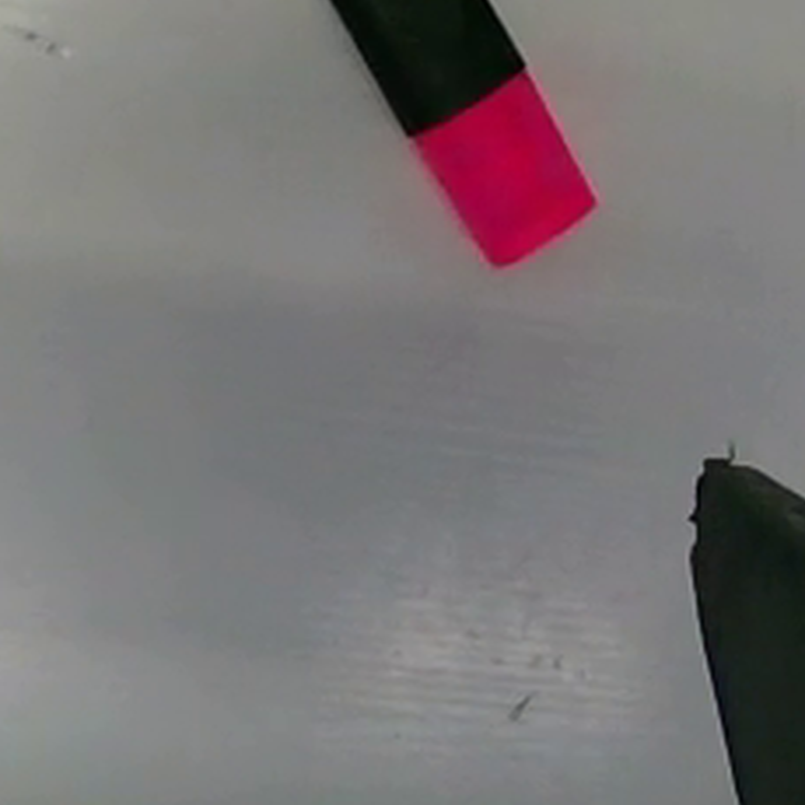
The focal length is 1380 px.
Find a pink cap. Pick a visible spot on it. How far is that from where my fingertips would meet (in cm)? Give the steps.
Where the fingertips would meet: at (311, 485), depth ≈ 14.9 cm
Pink cap: at (502, 162), depth ≈ 26.8 cm
Forward = object depth - fingertip depth = 26.8 - 14.9 = 11.9 cm
Right of the fingertips ≈ 3.2 cm
Down from the fingertips ≈ -4.9 cm
Straight-line distance = √(forward² + right² + down²) = √(11.9² + 3.2² + (-4.9)²) = 13.3 cm
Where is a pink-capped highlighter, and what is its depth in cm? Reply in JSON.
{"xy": [432, 40], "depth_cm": 26.1}
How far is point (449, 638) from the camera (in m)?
0.302
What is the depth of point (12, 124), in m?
0.261
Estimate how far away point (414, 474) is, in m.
0.293
